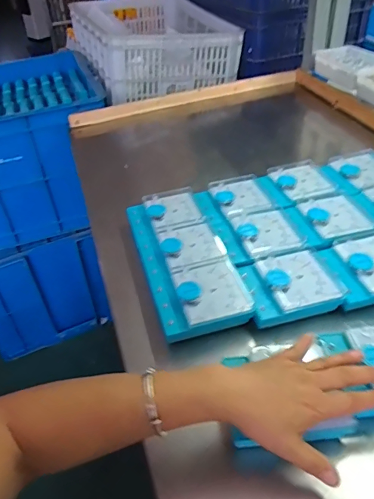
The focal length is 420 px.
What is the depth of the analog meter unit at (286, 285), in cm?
55.4
